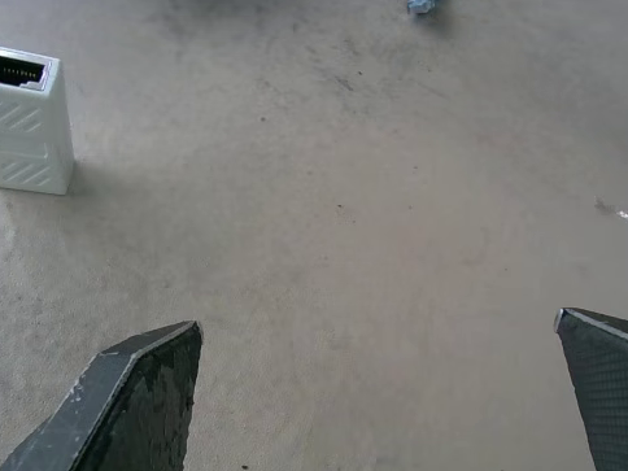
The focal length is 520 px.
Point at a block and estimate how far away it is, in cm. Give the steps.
Pixel: (17, 117)
Edges: (9, 50), (26, 192)
Span in pixels = sqrt((26 - 9)^2 + (192 - 50)^2) = 143 px
Real span: about 4.0 cm
Distance from the camera = focal length * real span / span in pixels = 520 * 4.0 / 143 = 14.5 cm
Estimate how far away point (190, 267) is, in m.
0.16
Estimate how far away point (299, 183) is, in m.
0.19
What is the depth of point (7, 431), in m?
0.12
